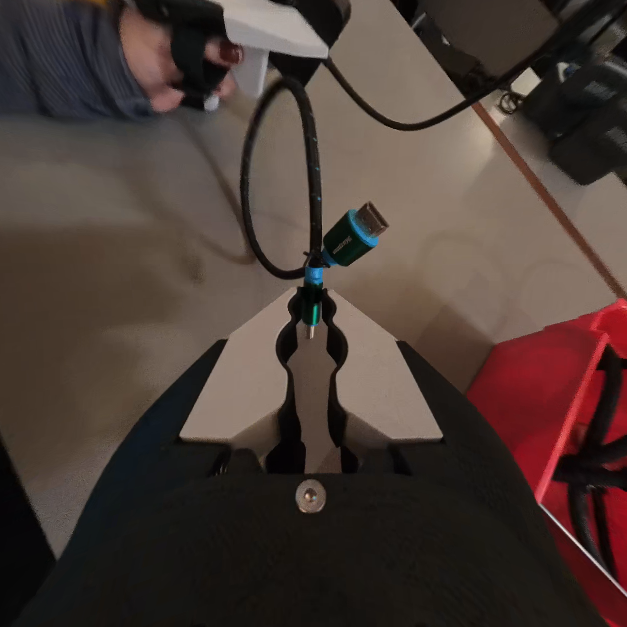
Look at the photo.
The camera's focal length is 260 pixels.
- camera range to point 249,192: 255 millimetres.
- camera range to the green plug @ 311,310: 147 millimetres.
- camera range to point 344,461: 211 millimetres.
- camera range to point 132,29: 187 millimetres.
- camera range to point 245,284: 230 millimetres.
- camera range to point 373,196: 287 millimetres.
